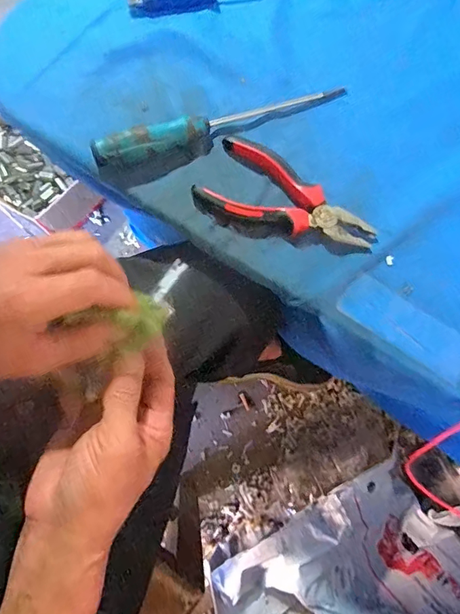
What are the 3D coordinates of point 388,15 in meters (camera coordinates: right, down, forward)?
(0.170, -0.313, 0.434)

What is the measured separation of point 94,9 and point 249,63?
16.9 centimetres

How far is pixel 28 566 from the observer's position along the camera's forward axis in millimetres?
273

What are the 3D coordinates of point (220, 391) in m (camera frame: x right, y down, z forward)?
(-0.025, 0.187, 0.986)

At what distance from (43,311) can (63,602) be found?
6.76 inches

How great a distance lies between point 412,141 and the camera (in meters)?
0.41

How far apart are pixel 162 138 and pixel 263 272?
0.489 feet

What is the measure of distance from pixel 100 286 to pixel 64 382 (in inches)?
3.62

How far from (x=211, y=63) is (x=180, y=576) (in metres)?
0.58

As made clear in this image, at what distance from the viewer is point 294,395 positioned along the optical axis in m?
1.01

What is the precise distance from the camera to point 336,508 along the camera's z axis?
2.876 ft

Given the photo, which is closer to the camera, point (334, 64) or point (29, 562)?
point (29, 562)

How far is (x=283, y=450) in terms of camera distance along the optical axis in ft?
3.18

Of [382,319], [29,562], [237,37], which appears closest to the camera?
[29,562]

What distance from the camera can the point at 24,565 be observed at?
274 millimetres

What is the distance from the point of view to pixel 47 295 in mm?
234

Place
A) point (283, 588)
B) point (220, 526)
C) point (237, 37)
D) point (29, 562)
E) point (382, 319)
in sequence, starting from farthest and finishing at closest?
point (220, 526) > point (283, 588) > point (237, 37) > point (382, 319) > point (29, 562)

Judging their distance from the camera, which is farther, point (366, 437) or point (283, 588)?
point (366, 437)

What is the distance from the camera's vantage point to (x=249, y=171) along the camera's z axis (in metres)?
0.39

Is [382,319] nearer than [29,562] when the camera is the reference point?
No

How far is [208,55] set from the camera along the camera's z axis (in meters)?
0.40

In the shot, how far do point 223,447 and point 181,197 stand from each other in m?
0.72

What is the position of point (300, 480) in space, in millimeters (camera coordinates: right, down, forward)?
(144, 357, 939)
